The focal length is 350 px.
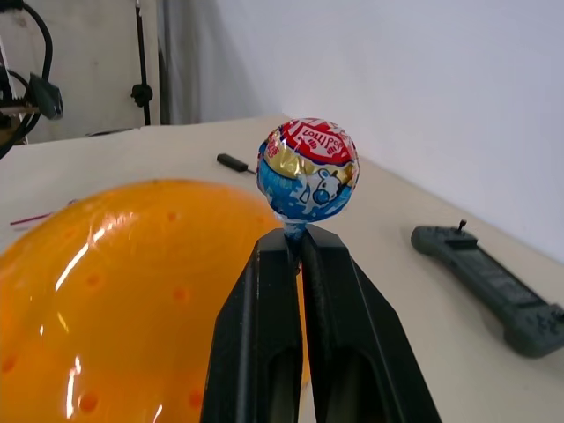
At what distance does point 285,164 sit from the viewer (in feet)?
0.266

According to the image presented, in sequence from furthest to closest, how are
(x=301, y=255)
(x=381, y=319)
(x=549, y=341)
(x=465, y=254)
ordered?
1. (x=465, y=254)
2. (x=549, y=341)
3. (x=301, y=255)
4. (x=381, y=319)

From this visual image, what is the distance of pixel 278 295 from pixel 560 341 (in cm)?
42.1

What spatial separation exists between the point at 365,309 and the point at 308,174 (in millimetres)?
32

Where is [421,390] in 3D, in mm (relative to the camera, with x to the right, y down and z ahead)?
(23, 29, 55)

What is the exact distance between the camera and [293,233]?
0.092 meters

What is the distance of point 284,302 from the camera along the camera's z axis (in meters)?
0.065

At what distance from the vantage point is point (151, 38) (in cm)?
108.7

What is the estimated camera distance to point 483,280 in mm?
413

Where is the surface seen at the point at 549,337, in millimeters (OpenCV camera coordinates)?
(277, 131, 347)

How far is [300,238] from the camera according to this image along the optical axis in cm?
9.2

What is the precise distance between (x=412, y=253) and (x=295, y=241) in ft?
1.473

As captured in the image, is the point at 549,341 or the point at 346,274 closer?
the point at 346,274

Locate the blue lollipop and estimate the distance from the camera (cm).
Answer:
(307, 167), 7.9 cm

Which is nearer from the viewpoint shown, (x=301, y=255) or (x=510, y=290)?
(x=301, y=255)

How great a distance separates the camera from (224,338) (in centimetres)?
6.2

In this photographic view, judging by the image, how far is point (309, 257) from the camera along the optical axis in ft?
0.267
